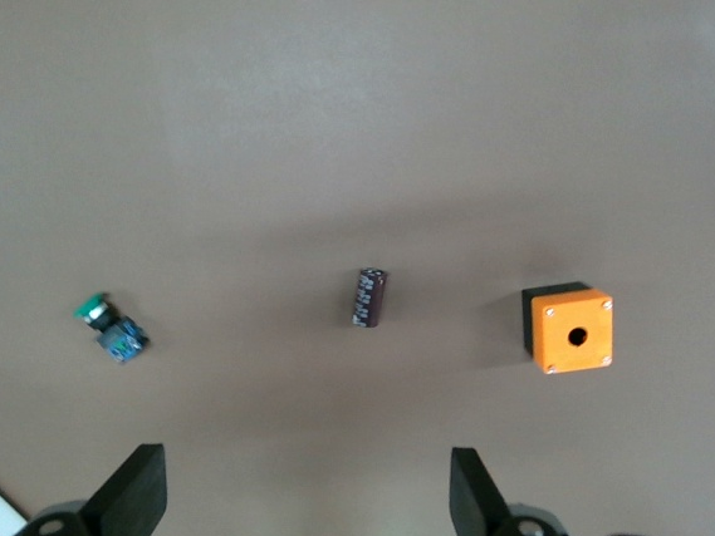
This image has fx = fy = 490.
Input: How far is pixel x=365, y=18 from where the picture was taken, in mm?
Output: 485 millimeters or so.
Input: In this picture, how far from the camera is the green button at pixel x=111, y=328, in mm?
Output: About 527 millimeters.
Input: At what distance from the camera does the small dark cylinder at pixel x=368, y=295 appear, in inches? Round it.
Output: I'd estimate 21 inches.
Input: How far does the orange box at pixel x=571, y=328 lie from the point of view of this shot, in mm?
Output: Its depth is about 509 millimeters.
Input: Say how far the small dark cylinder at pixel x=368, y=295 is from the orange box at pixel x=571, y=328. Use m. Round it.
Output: ~0.21 meters
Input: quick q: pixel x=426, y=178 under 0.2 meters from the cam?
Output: No.
